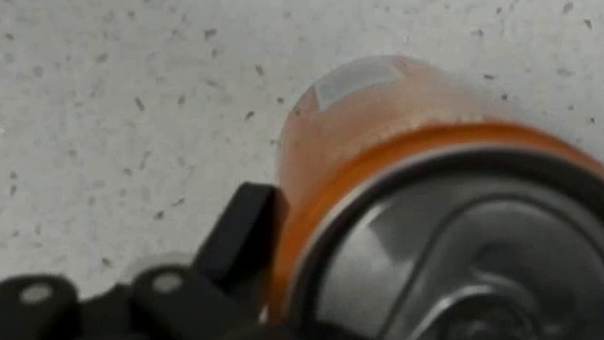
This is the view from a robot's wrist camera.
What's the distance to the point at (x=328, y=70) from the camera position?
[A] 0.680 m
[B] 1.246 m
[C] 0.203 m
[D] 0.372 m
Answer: C
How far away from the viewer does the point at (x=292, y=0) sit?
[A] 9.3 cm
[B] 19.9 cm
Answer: B
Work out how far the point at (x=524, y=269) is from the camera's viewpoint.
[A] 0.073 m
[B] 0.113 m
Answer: B
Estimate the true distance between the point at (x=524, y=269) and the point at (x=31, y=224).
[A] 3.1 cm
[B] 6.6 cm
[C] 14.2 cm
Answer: C
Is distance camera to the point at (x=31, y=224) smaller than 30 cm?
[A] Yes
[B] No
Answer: A
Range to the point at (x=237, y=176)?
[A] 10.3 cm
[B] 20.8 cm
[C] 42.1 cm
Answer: B
